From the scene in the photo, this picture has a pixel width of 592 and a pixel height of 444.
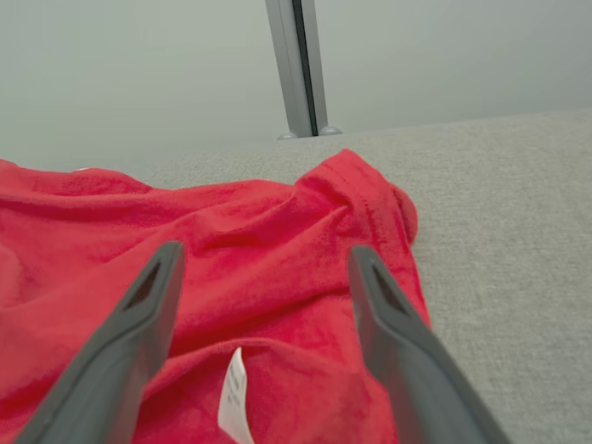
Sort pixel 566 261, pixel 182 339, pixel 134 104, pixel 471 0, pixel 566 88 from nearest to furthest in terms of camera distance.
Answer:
pixel 182 339 < pixel 566 261 < pixel 471 0 < pixel 566 88 < pixel 134 104

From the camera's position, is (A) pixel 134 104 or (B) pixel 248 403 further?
(A) pixel 134 104

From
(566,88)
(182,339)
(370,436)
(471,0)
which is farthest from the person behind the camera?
(566,88)

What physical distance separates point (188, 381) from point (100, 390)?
0.329ft

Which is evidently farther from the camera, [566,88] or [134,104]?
[134,104]

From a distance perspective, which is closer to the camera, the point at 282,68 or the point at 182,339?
the point at 182,339

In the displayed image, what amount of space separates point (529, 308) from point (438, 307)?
0.037 meters

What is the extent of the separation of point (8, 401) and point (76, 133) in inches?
26.20

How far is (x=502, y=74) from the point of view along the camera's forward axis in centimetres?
58.2

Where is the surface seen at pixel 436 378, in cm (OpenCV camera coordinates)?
(2.4, 2.7, 7.2)

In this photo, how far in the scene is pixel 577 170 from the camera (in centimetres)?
26.3

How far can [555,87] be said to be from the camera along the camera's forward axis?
1.910ft

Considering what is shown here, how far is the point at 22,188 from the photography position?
0.901 ft

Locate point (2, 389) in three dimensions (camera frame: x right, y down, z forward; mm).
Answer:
(-119, 68, 157)

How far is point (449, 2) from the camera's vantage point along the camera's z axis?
53.9 cm

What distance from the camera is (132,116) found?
68.3 centimetres

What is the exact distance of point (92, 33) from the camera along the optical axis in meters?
0.610

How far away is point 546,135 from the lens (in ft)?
1.027

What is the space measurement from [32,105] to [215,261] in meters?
0.690

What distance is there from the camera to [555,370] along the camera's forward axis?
15.8 cm

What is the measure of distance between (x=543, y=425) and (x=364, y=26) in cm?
54.1

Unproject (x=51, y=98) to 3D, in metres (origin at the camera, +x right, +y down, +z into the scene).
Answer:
(-0.418, -0.211, 0.683)

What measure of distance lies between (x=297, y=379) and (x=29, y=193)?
23.2 centimetres
